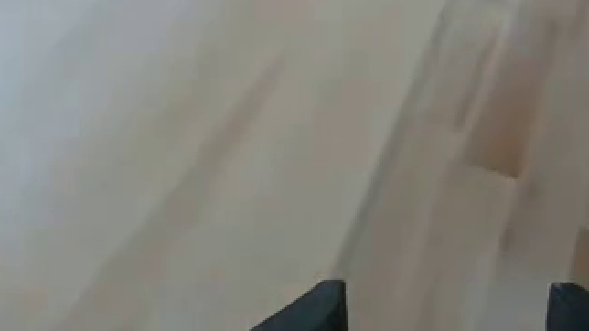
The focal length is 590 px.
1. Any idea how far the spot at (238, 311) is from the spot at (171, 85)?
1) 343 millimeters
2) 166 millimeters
2
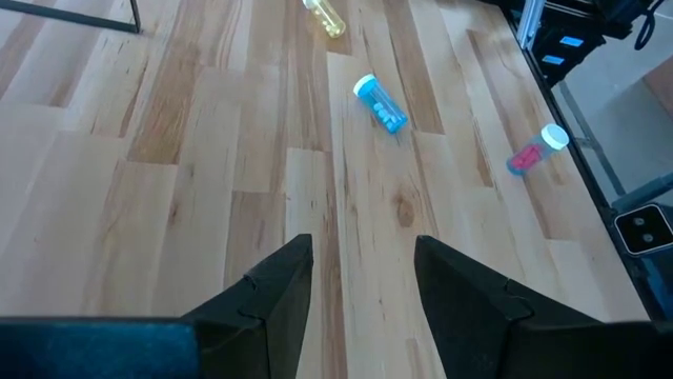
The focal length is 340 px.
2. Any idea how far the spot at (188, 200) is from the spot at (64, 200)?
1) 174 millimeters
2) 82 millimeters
2
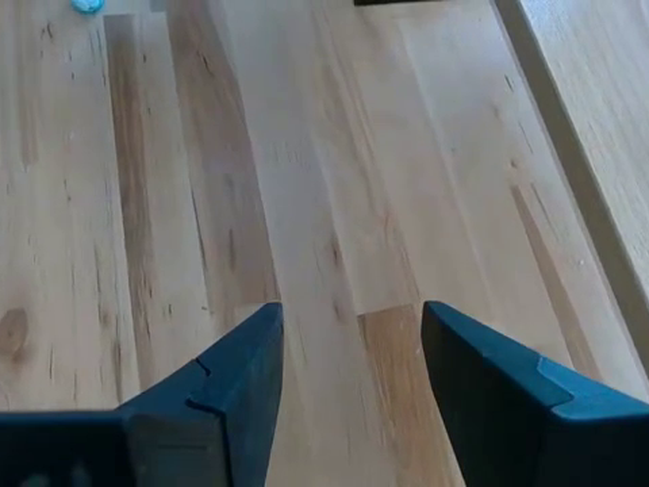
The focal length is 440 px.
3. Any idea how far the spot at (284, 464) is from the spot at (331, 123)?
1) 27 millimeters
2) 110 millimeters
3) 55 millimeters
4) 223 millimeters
4
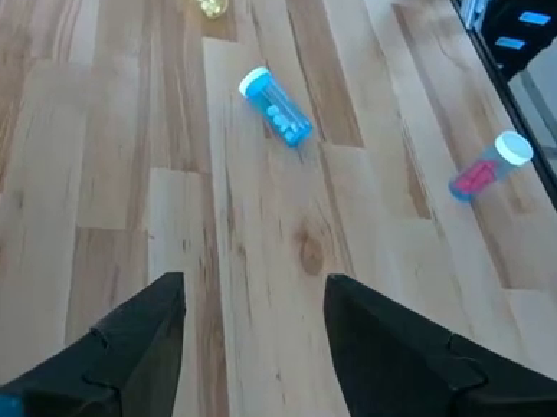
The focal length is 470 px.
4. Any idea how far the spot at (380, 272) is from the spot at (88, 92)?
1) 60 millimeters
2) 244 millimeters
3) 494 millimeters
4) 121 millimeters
2
